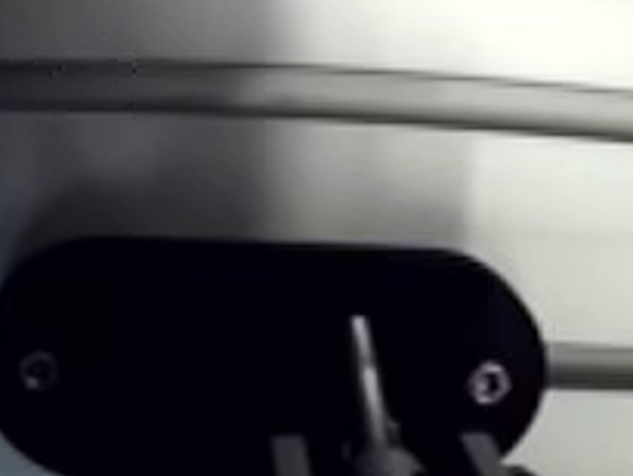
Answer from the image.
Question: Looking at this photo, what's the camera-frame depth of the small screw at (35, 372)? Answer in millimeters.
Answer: Roughly 205 mm from the viewpoint.

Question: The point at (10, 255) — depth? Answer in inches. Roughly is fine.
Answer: Somewhere near 8 in.

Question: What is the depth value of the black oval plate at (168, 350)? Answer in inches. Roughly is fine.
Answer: Around 8 in.

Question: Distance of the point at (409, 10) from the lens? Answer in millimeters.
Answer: 206 mm from the camera.

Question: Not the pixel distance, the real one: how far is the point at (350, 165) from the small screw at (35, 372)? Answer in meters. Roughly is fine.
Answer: It comes to 0.07 m.

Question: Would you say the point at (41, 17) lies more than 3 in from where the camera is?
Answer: yes

